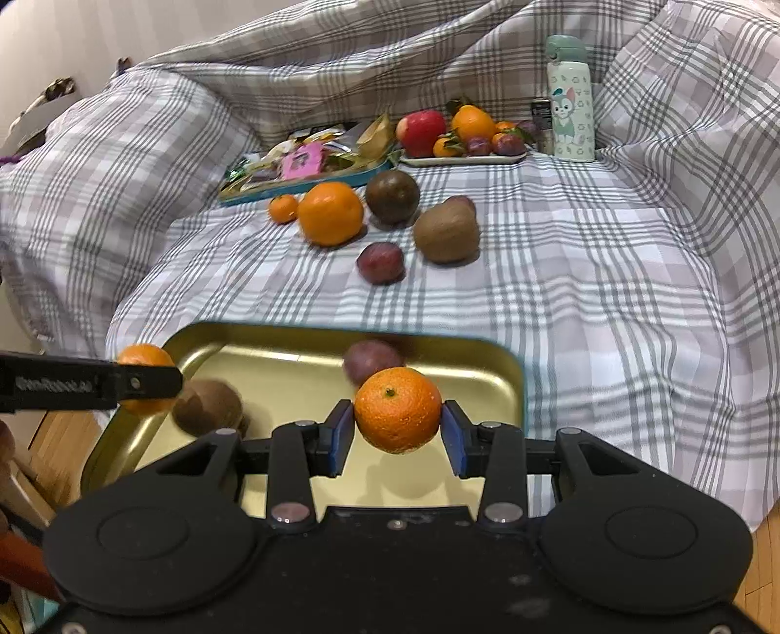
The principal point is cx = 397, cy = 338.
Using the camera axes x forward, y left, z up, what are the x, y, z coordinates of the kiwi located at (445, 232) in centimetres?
30.0, -3.8, 7.5
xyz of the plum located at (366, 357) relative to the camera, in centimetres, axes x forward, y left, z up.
25.2, 2.3, -2.5
